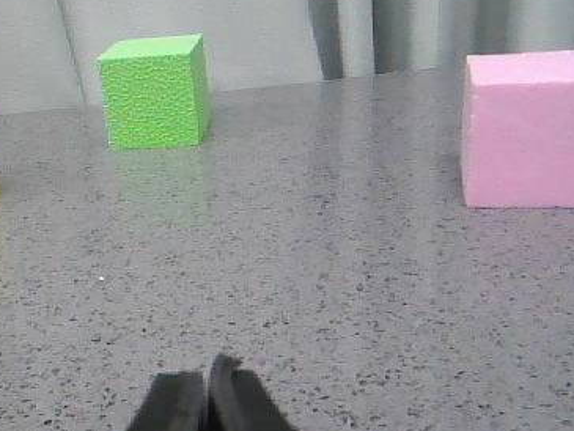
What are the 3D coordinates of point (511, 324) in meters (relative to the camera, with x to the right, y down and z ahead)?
(0.079, 0.039, 0.284)

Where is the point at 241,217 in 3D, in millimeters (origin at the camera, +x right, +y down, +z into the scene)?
(-23, 1, 387)

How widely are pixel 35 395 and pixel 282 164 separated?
0.237m

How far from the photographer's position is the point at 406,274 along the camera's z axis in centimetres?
32.3

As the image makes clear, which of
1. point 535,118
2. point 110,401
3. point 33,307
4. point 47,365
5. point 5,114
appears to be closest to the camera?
point 110,401

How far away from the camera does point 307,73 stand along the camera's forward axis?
0.639 m

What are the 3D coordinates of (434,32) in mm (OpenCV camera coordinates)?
(118, -148, 649)

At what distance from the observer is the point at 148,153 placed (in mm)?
493

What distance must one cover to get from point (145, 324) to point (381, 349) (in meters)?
0.091

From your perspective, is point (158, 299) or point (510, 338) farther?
point (158, 299)

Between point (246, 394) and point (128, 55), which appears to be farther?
point (128, 55)

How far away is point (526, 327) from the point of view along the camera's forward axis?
282 mm

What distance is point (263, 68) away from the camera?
24.84 inches

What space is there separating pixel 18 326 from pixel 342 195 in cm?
18.1

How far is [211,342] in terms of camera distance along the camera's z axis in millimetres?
281

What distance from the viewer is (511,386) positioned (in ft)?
0.825

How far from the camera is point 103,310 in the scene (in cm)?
30.7

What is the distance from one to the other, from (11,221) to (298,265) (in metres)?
0.167

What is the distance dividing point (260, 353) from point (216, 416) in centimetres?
16.8

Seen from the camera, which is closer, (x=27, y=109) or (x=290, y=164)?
(x=290, y=164)

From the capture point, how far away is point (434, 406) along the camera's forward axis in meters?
0.243

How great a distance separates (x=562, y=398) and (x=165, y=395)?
0.173m

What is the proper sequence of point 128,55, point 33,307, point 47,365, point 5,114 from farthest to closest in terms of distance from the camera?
1. point 5,114
2. point 128,55
3. point 33,307
4. point 47,365
